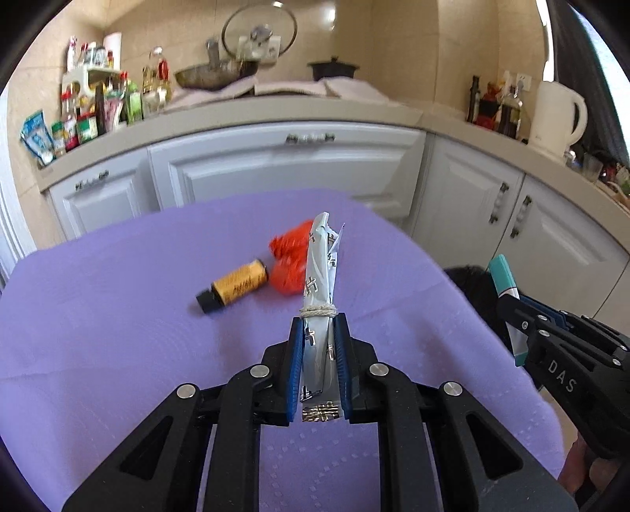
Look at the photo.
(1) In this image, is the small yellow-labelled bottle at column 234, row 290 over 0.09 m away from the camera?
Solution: yep
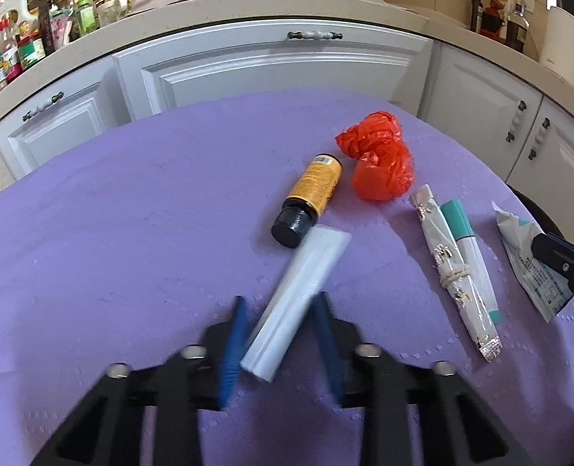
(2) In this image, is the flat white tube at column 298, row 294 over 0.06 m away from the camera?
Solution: yep
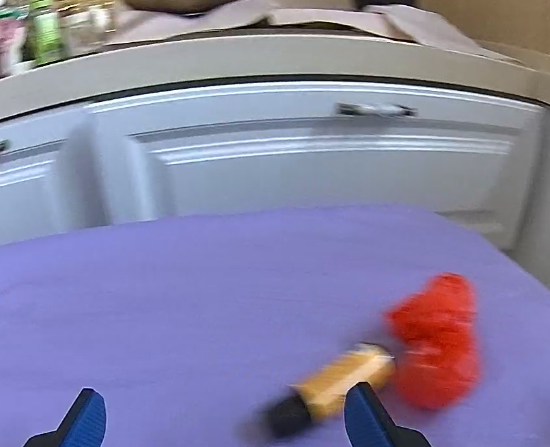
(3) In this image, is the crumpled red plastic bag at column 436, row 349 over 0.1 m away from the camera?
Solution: yep
